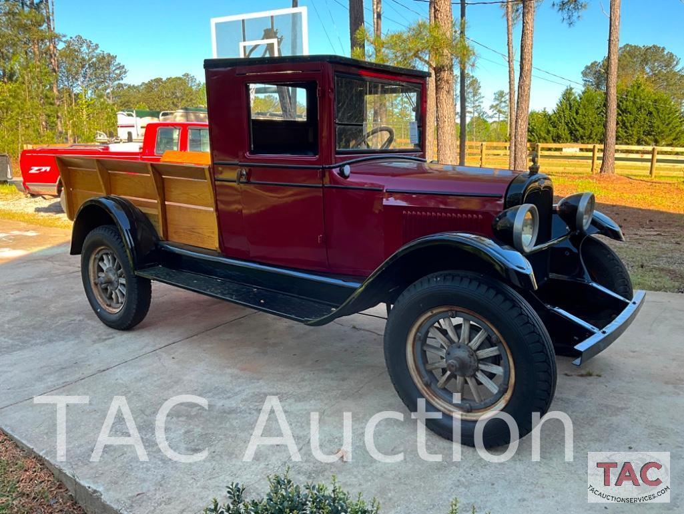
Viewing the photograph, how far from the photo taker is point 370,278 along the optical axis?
9.00 feet

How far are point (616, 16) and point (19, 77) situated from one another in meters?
20.2

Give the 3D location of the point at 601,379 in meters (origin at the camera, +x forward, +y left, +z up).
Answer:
(3.16, -1.50, -0.70)

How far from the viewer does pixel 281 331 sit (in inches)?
161

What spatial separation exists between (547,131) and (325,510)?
28576 mm

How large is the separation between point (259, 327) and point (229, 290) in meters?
0.78

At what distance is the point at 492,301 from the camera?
2.35 metres

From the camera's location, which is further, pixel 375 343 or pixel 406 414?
pixel 375 343

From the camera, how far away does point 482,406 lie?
248cm

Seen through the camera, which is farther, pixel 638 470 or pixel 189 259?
pixel 189 259

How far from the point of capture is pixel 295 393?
10.1ft

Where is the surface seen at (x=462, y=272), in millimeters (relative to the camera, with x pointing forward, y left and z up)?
(2504, -552, -70)

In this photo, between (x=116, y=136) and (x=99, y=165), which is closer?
(x=99, y=165)

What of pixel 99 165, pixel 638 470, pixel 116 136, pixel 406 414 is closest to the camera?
pixel 638 470

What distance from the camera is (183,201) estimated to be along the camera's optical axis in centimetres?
384

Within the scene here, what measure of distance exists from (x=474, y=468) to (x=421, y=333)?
627 millimetres

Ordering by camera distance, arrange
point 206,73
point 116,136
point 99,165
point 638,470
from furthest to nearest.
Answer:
point 116,136
point 99,165
point 206,73
point 638,470

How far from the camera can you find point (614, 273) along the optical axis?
337 centimetres

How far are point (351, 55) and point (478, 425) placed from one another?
7.03m

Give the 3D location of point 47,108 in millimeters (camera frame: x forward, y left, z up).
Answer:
(19562, 10535, 5292)

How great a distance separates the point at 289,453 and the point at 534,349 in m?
1.18

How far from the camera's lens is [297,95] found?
3.22m

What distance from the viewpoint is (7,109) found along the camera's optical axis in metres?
17.7
